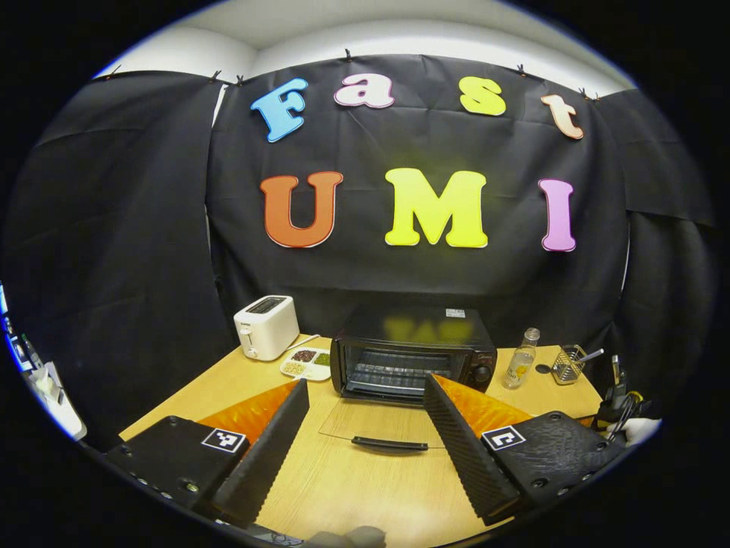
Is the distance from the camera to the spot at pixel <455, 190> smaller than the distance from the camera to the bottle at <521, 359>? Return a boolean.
False
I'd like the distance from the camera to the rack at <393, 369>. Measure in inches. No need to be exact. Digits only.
21
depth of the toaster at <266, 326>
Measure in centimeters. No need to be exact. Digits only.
61
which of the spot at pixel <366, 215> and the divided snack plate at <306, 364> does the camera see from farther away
spot at pixel <366, 215>
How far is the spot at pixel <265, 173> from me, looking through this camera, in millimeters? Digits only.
770
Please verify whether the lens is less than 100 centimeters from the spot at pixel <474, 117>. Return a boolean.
True
